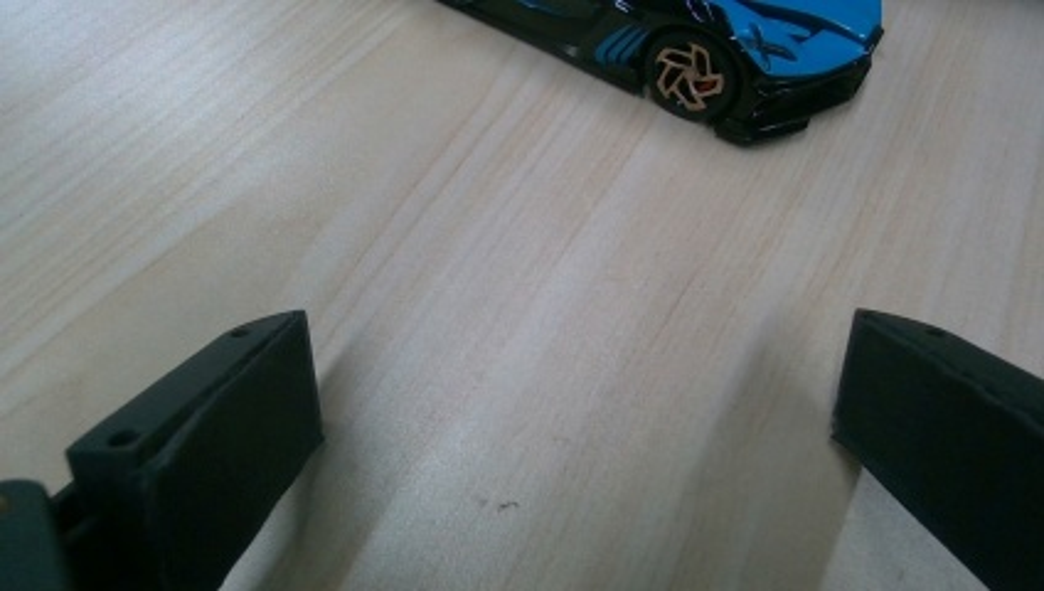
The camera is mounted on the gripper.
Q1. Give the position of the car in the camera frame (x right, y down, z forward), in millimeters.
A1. (47, -49, 113)

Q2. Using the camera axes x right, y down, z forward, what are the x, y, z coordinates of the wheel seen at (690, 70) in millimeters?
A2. (38, -52, 122)

